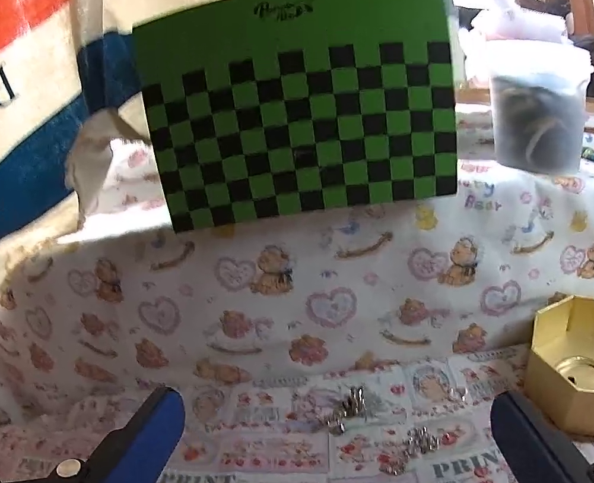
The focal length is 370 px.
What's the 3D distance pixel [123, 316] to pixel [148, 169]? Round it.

15 cm

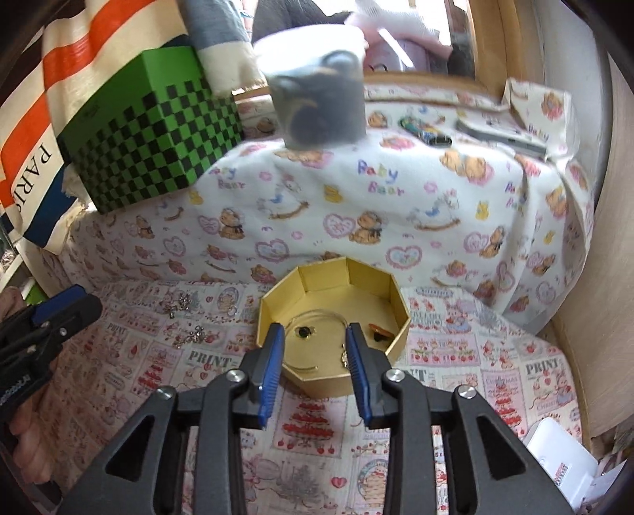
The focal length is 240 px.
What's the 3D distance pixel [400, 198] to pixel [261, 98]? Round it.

21 cm

